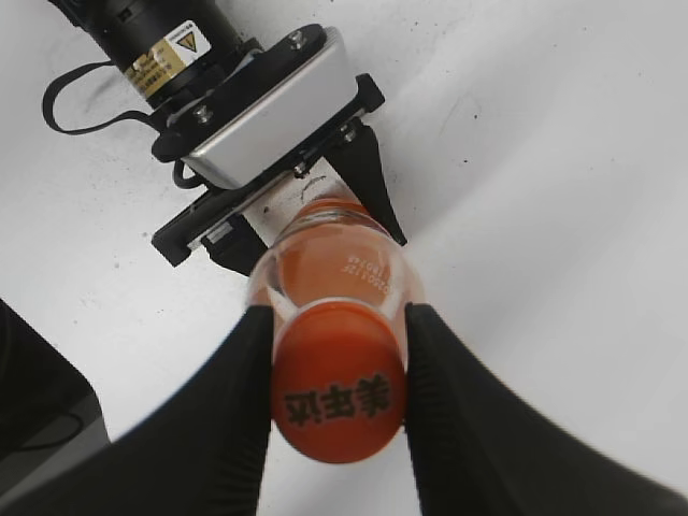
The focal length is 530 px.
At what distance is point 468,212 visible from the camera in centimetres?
34.1

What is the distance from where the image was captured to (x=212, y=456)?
0.221ft

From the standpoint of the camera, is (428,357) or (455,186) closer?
(428,357)

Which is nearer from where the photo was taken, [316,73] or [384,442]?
[384,442]

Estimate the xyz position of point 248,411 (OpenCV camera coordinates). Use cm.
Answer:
(-1.6, 2.8, 8.7)

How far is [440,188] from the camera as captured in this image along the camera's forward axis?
0.339m

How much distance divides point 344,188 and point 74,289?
0.184 m

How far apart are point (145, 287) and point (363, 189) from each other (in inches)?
6.25

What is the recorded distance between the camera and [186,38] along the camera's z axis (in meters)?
0.230

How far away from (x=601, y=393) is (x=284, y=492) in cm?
22.1

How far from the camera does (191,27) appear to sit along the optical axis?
23.1 centimetres

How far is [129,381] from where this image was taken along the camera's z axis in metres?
0.346

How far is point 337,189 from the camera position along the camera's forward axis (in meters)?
0.338

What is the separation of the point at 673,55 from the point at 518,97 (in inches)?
3.91

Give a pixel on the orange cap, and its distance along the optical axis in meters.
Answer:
(339, 378), 0.105 meters

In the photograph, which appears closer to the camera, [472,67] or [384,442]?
[384,442]

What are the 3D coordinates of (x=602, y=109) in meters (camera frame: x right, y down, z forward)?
(0.161, -0.082, 0.335)

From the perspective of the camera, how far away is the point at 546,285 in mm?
346
